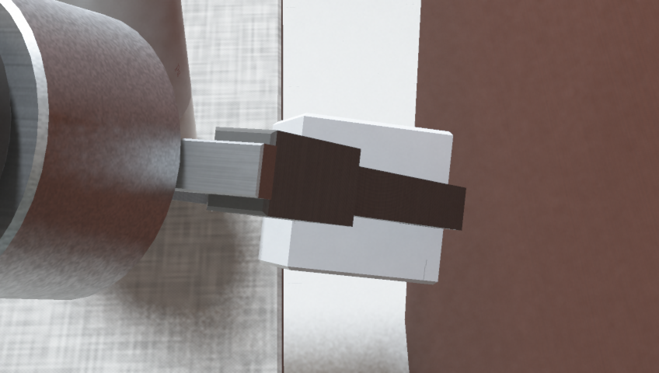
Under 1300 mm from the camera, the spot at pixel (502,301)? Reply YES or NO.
YES.
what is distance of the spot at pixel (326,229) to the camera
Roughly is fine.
395 mm.
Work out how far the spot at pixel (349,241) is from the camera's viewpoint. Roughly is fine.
397 mm.
